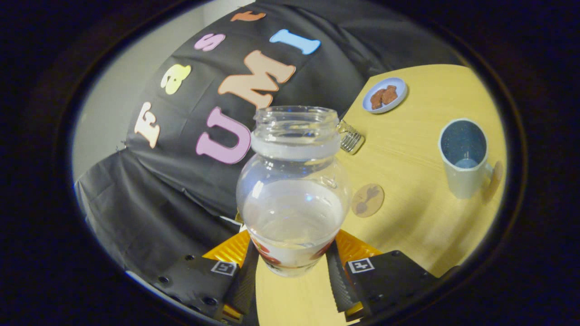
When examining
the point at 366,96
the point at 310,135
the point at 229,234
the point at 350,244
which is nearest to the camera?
the point at 310,135

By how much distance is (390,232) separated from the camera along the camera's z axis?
196 millimetres

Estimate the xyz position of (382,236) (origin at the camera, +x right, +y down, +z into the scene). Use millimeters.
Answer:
(159, 139, 204)

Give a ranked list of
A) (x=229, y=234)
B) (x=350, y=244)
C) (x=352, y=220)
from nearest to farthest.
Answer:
1. (x=350, y=244)
2. (x=352, y=220)
3. (x=229, y=234)

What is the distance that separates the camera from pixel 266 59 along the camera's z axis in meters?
0.562

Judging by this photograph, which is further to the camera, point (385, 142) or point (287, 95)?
point (287, 95)

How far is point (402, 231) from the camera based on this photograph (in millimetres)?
177

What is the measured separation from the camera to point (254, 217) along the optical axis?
0.073 metres

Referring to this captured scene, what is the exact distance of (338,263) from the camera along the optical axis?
74 mm

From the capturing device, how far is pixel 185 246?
0.507 meters

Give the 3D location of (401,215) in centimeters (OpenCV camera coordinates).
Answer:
(18.9, 9.4, 19.7)

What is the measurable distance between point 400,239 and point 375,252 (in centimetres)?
16.2

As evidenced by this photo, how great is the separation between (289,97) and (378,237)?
73.4 centimetres

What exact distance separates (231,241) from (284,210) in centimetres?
7.2

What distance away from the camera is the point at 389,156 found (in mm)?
305

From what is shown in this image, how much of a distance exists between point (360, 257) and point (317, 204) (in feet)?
0.199

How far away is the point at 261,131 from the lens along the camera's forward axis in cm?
6.8

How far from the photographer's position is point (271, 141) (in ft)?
0.213

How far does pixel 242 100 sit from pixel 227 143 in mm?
272

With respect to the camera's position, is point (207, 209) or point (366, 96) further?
point (207, 209)

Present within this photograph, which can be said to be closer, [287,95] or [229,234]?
[287,95]

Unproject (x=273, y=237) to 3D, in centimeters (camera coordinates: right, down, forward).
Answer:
(-1.1, 4.4, 7.3)

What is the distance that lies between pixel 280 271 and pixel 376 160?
34.8 centimetres
